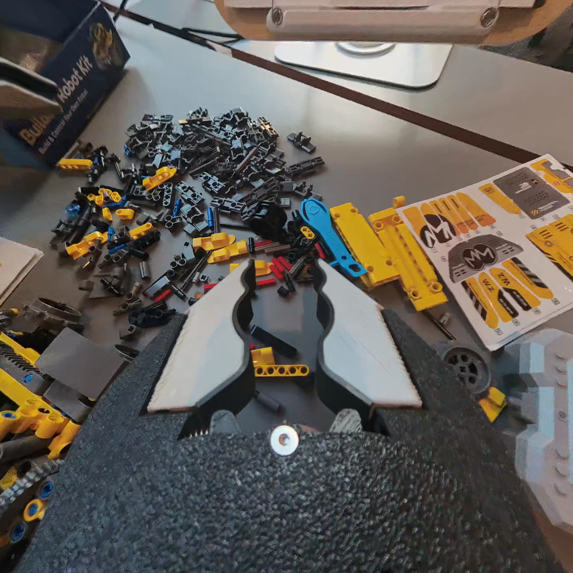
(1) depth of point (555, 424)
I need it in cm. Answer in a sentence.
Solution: In this image, the depth of point (555, 424) is roughly 12.9 cm.
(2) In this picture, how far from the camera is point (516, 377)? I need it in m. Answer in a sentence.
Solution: From where the picture was taken, point (516, 377) is about 0.153 m away.
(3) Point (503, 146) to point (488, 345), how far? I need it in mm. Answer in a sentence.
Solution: Measured in 3D, the distance from point (503, 146) to point (488, 345) is 221 mm.
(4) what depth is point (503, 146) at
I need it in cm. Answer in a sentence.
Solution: Point (503, 146) appears at a camera distance of 25.2 cm.
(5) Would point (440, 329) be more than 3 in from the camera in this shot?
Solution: Yep
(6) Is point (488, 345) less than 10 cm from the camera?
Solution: Nope
